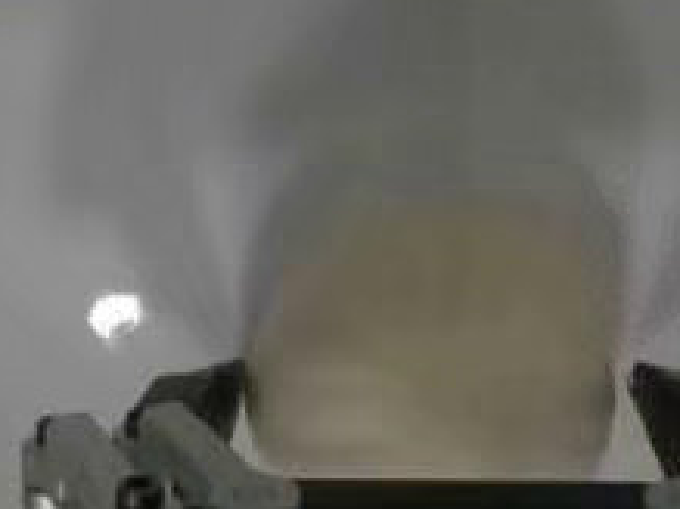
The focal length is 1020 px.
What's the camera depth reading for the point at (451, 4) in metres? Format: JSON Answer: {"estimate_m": 0.230}
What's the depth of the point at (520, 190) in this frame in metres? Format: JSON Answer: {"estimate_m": 0.252}
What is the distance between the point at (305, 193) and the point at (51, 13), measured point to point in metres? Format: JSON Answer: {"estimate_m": 0.070}
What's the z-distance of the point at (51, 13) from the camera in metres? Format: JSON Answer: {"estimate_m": 0.225}
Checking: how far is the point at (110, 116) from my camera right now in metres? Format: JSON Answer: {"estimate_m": 0.231}
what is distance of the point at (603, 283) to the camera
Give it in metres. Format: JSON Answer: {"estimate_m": 0.254}
